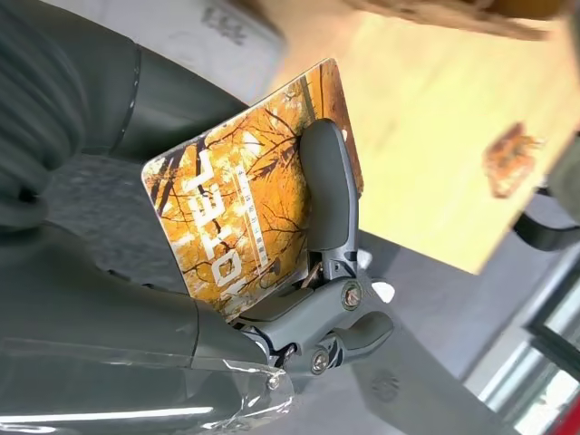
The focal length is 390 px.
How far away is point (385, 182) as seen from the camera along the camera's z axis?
34.6 cm

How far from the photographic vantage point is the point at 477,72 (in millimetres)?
336

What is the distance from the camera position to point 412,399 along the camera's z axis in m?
1.000

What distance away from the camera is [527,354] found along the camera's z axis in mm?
2691

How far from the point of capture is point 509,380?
273.6 centimetres

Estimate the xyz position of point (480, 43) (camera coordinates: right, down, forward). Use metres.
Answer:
(0.163, -0.148, 0.321)

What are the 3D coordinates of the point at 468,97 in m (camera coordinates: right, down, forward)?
(0.164, -0.110, 0.346)

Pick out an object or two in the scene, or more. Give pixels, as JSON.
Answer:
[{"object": "room key", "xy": [239, 213]}]

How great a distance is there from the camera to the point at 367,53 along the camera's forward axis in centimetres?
27.5

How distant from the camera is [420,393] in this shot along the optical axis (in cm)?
99.6

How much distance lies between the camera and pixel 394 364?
3.512ft
